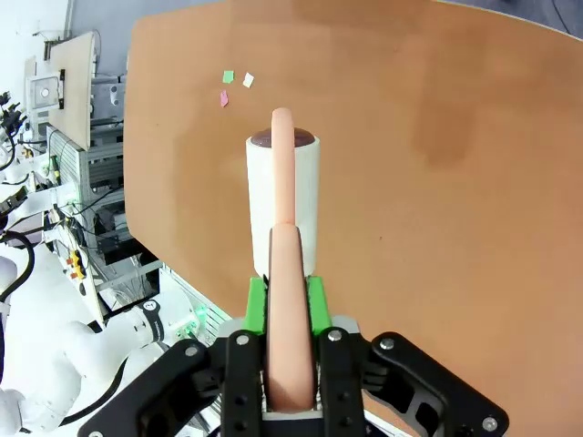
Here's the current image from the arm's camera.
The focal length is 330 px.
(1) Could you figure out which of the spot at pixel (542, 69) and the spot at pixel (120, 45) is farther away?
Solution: spot at pixel (120, 45)
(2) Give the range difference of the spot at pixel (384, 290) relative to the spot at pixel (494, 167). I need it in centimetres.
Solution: 12.2
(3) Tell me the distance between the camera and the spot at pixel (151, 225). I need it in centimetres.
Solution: 78.2
